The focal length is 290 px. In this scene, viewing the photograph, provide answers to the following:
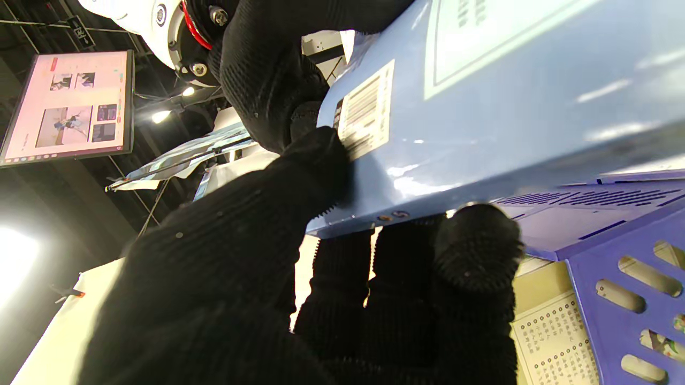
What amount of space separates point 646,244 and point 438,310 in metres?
0.164

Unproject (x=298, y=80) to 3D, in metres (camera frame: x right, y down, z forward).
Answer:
(-0.016, -0.059, 0.141)

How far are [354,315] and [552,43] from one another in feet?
0.326

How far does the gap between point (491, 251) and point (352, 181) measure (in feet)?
0.158

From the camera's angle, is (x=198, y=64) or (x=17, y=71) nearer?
(x=198, y=64)

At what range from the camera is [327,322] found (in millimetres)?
108

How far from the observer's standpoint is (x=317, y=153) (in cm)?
9.5

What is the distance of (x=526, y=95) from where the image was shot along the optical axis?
2.49 inches

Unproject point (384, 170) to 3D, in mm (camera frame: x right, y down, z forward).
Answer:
(17, -10, 92)

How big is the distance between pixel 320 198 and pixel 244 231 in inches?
1.18

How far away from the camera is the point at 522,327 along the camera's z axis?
0.544 feet

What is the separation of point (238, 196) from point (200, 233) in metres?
0.013

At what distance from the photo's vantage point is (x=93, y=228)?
3283mm

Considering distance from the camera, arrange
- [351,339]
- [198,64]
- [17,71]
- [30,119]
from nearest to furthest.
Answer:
[351,339]
[198,64]
[30,119]
[17,71]

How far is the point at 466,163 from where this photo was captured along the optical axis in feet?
0.236

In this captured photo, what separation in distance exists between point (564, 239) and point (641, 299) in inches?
2.27

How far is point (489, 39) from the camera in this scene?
0.239 ft

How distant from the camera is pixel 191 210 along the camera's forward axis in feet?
0.215

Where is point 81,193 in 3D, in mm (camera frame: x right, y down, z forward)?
(-2743, -99, 3180)

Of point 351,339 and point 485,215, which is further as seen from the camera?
point 351,339

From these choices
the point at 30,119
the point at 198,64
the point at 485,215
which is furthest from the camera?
the point at 30,119

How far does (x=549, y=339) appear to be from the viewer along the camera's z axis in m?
0.167

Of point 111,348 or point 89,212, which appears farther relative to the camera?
point 89,212
